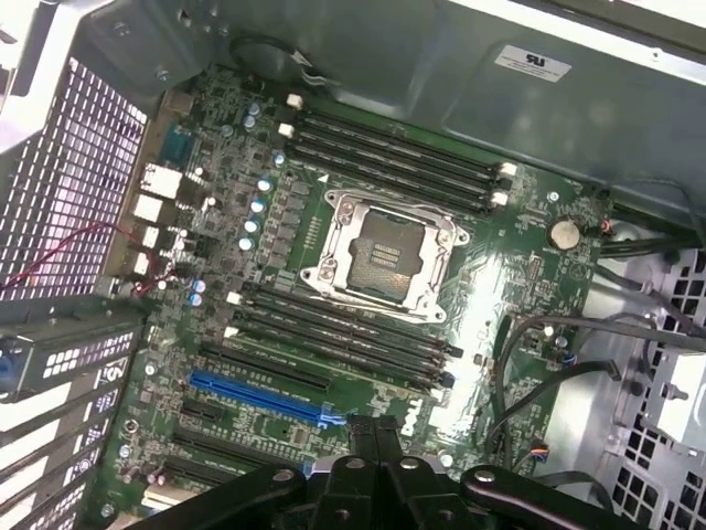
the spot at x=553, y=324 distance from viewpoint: 0.301 metres.
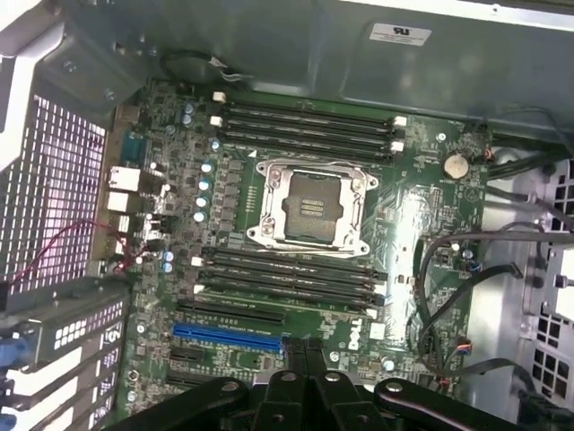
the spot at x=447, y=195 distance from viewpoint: 0.299 metres.
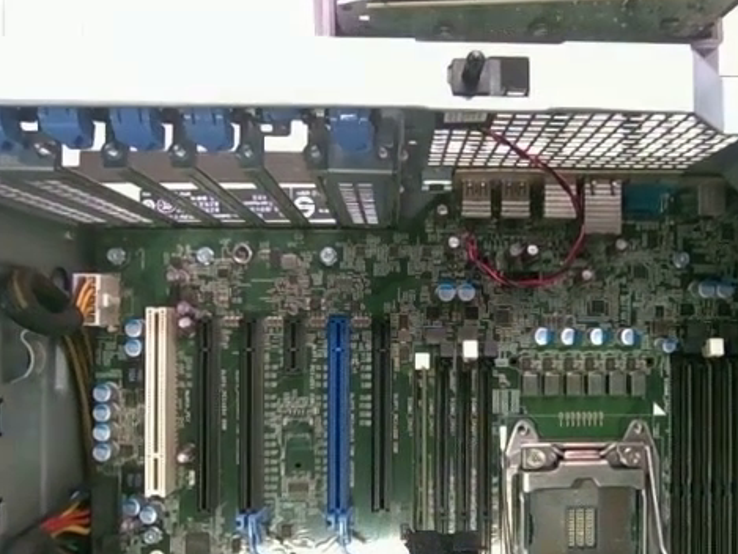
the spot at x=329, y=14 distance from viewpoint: 0.306 metres.
